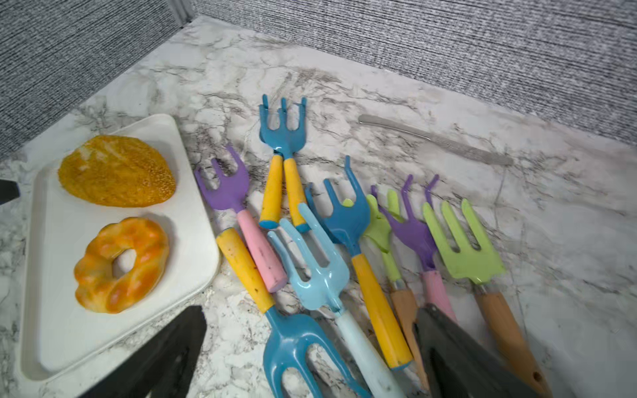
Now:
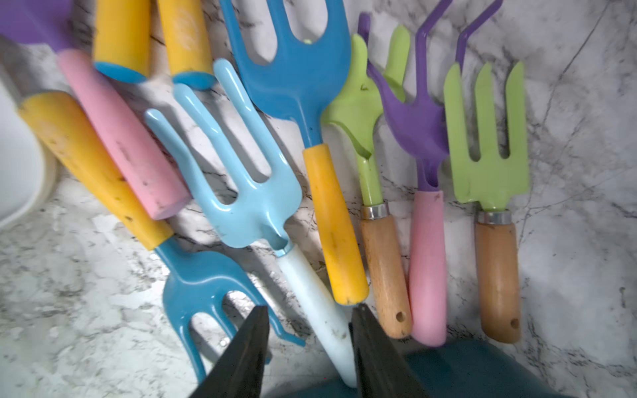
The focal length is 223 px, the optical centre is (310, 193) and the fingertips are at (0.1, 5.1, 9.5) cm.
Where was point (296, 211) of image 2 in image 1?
[347, 288]
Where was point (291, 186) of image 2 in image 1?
[342, 267]
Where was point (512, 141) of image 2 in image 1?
[479, 240]
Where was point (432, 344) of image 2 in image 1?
out of view
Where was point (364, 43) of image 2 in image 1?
[375, 197]
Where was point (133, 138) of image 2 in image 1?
[265, 246]
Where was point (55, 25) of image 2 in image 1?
[238, 201]
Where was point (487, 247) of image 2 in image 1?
[487, 310]
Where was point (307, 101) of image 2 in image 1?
[350, 231]
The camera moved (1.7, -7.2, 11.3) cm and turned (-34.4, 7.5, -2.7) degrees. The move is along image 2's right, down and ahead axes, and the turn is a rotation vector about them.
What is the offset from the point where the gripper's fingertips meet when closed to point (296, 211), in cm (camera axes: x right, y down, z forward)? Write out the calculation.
Same point in image 1: (347, 288)
Lens distortion: small, but non-square pixels can throw off triangulation
Depth ≈ 15.7 cm
Right of the camera = (x − centre x) × depth / focal length = (296 − 310) × 15.7 / 223 = -1.0 cm
Down from the camera = (y − centre y) × depth / focal length = (211 − 193) × 15.7 / 223 = 1.3 cm
From the fingertips = (right, down, depth) − fingertips = (-1.0, 1.3, 15.7) − (0.1, 5.1, 9.5) = (-1.1, -3.8, 6.2) cm
Between the fingers? no
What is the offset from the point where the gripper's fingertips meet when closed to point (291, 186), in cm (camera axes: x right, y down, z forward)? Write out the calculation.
Same point in image 1: (342, 267)
Lens distortion: small, but non-square pixels can throw off triangulation
Depth ≈ 15.4 cm
Right of the camera = (x − centre x) × depth / focal length = (291 − 310) × 15.4 / 223 = -1.3 cm
Down from the camera = (y − centre y) × depth / focal length = (186 − 193) × 15.4 / 223 = -0.5 cm
From the fingertips = (right, down, depth) − fingertips = (-1.3, -0.5, 15.4) − (0.1, 5.1, 9.5) = (-1.4, -5.6, 5.9) cm
Between the fingers? no
